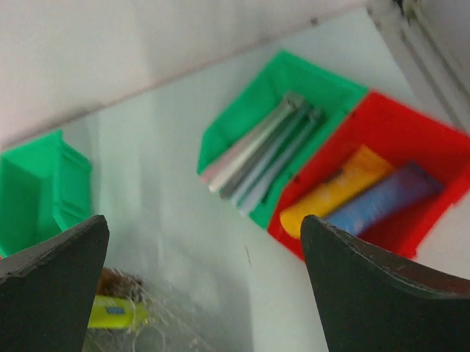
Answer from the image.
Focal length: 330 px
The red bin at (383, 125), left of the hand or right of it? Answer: right
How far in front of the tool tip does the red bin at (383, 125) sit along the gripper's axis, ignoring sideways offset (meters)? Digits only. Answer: 0.18
